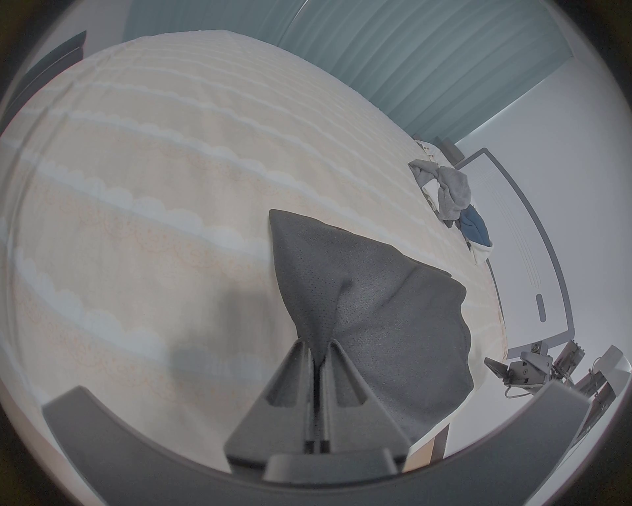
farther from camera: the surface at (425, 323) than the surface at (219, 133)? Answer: Yep.
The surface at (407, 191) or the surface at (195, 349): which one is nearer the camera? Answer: The surface at (195, 349).
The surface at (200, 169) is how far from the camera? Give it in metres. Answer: 0.114 m.
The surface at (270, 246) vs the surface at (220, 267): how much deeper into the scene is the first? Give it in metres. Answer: 0.024 m.
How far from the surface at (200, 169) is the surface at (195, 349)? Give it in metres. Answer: 0.130 m.
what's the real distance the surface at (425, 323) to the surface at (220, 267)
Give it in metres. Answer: 0.250 m.
